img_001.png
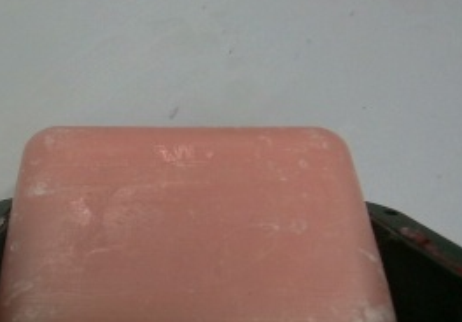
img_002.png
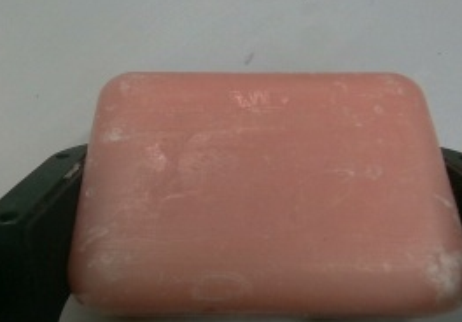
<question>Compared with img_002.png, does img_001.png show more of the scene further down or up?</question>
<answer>up</answer>
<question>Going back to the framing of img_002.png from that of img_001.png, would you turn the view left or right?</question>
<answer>left</answer>
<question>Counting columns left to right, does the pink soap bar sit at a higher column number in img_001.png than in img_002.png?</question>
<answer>no</answer>
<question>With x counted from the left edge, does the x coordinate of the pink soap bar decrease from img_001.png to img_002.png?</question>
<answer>no</answer>
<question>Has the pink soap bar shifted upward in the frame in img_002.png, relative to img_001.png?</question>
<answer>yes</answer>
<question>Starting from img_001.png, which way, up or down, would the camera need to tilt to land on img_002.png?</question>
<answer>down</answer>
